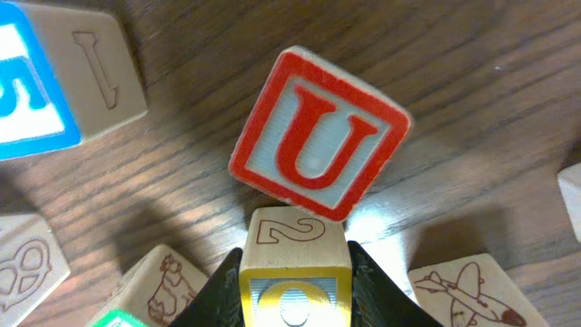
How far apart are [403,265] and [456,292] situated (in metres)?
0.019

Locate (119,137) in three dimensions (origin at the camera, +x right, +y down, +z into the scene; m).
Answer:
(-0.057, -0.008, 0.098)

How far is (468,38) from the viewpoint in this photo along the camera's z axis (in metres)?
0.081

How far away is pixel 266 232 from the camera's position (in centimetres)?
9.0

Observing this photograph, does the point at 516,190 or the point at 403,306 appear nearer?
the point at 403,306

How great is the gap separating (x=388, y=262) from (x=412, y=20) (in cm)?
8.3

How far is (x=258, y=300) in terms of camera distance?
80mm

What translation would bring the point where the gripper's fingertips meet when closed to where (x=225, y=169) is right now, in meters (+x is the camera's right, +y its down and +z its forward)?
(-0.021, -0.032, 0.005)

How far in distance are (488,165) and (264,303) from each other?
82 mm

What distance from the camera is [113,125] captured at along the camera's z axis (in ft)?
0.250

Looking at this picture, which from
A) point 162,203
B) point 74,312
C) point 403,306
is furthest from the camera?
point 74,312

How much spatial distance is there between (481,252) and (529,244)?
16mm

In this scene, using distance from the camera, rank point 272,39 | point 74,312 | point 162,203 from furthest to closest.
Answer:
point 74,312 → point 162,203 → point 272,39

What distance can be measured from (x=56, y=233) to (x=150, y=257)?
0.141ft

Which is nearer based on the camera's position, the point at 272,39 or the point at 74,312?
the point at 272,39

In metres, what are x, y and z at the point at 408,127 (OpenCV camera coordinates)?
(0.024, -0.007, 0.060)

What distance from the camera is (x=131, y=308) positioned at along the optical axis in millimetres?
89

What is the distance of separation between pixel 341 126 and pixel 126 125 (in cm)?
7.4

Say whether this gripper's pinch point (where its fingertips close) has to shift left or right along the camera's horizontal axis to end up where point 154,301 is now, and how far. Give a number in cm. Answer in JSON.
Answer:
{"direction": "left", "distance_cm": 4.3}

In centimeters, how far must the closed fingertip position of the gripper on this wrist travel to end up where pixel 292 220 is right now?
1.6

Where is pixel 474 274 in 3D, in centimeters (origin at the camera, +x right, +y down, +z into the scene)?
(6.3, 3.8, 9.9)

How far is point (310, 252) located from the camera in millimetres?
82

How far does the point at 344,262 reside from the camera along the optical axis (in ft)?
0.258

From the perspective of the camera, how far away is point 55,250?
116 millimetres

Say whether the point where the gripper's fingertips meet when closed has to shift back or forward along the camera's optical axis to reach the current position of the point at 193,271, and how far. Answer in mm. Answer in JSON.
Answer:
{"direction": "forward", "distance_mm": 20}

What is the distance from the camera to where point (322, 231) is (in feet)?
0.296
